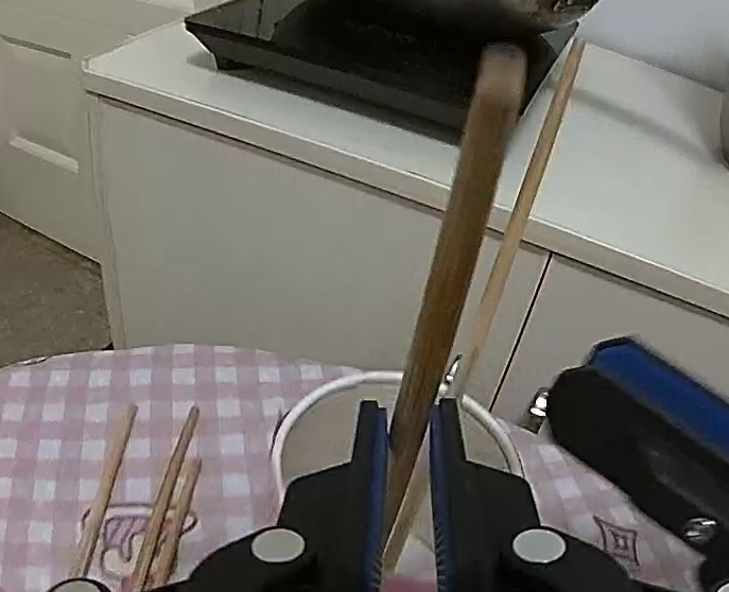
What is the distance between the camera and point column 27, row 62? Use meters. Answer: 1.210
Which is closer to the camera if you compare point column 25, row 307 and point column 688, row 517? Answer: point column 688, row 517
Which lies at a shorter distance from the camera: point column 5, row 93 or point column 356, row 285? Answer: point column 356, row 285
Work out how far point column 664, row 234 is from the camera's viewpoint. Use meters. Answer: 0.414
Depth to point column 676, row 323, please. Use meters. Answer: 0.400
